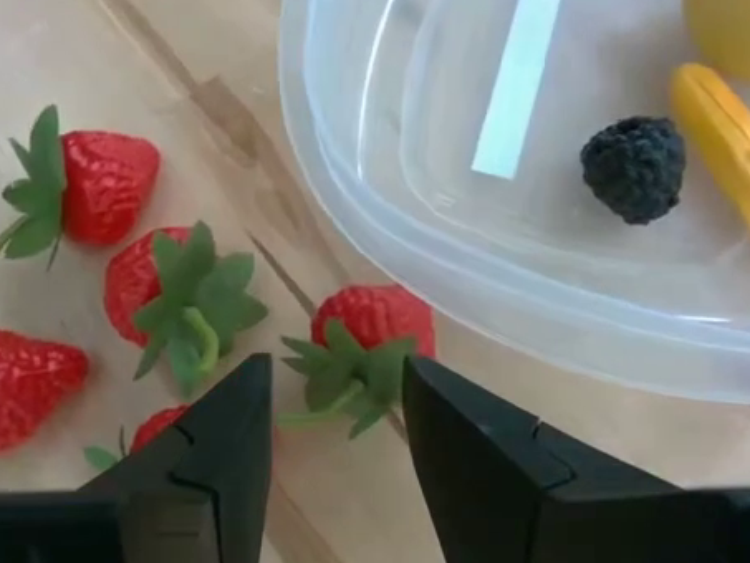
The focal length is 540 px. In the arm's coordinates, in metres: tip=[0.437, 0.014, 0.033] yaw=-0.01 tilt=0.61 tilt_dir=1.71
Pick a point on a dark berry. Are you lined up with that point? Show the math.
Dark berry: at (634, 168)
Going straight down, the gripper lands at: (354, 384)
Error right in the image ≈ 0.071 m
Error up in the image ≈ 0.053 m
Image right, in the arm's axes = (cos(yaw), sin(yaw)) = (cos(-0.01), sin(-0.01)) = (1.000, -0.010)
Image up, in the arm's axes = (-sin(yaw), cos(yaw)) = (0.010, 1.000)
Move = error right · image right + error up · image up = 0.071 · (1.000, -0.010) + 0.053 · (0.010, 1.000) = (0.072, 0.052) m
Target = tip + move = (0.437, 0.014) + (0.072, 0.052) = (0.509, 0.066) m
Length of the move = √(0.072² + 0.052²) = 0.089 m
Lined up (within 0.02 m)? 0.089 ≥ 0.02, so no
